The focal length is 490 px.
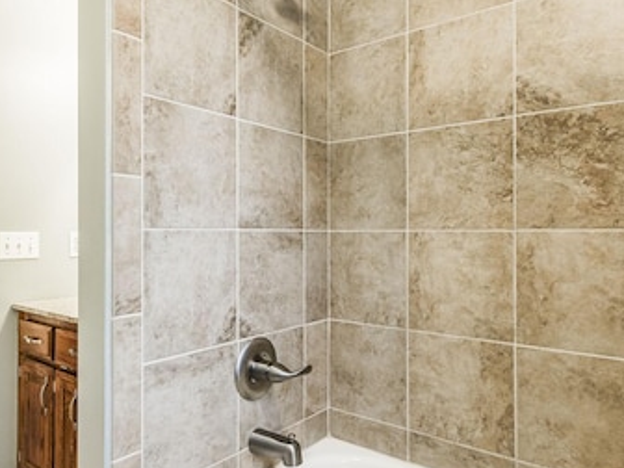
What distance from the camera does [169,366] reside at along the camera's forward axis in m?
1.15

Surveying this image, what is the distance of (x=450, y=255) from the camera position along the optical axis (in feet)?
4.64

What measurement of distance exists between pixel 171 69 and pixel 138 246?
0.43 meters

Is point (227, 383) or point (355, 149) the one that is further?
point (355, 149)

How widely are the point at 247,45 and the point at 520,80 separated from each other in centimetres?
74

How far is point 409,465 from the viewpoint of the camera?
1.50 meters

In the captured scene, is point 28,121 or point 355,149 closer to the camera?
point 355,149

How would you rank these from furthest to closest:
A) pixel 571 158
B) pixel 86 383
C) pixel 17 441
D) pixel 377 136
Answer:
pixel 17 441 → pixel 377 136 → pixel 571 158 → pixel 86 383

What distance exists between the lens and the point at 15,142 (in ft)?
6.97

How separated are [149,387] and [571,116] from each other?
1202 mm

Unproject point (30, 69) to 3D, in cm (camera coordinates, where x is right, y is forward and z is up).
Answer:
(-131, 217, 76)

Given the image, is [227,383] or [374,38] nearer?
[227,383]

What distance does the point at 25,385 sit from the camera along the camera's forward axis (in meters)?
2.03

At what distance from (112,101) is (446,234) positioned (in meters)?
0.95

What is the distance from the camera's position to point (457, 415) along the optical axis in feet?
4.62

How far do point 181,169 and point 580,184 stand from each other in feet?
3.18

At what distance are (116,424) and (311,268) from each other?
764 mm

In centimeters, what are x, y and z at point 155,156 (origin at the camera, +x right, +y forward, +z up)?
(-37, 111, 18)

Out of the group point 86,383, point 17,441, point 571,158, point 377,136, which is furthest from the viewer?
point 17,441

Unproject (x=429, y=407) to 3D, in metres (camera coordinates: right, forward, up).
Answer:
(0.34, 1.46, -0.51)

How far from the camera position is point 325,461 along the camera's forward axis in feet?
4.97

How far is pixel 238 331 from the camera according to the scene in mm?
1328

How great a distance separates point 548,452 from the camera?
1.28 m
